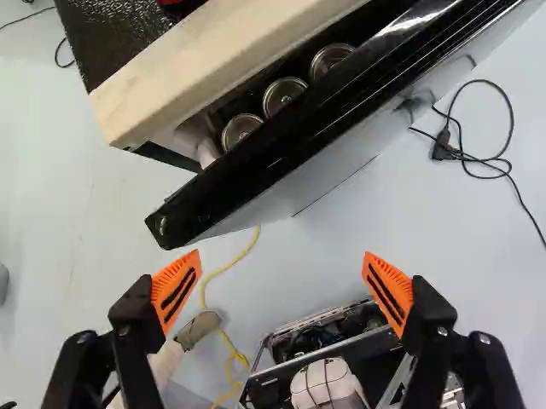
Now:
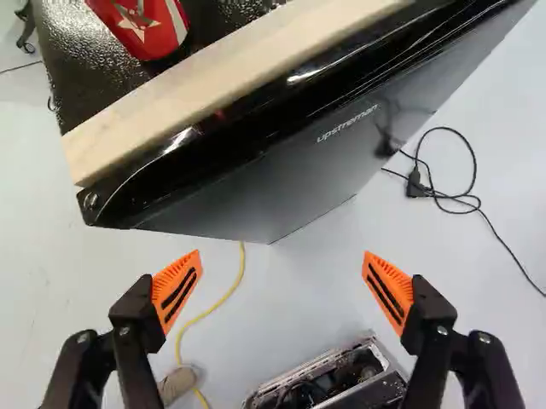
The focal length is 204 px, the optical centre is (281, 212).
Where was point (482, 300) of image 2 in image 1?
[495, 266]
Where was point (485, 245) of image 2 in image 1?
[508, 213]
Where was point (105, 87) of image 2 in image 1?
[126, 37]
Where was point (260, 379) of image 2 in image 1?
[276, 322]
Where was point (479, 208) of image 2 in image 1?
[508, 173]
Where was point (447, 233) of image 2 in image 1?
[470, 198]
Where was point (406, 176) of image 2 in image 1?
[434, 137]
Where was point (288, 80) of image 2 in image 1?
moved
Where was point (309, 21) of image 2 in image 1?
out of view
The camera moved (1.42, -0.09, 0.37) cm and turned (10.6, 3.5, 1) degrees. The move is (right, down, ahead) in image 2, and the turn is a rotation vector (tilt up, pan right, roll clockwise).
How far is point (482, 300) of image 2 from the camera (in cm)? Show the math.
Match in image 1: (495, 266)
Lens distortion: too large to triangulate
Estimated depth ≈ 81.3 cm
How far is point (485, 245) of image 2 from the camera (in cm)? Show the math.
Match in image 1: (508, 213)
Lens distortion: too large to triangulate
Estimated depth ≈ 84.8 cm
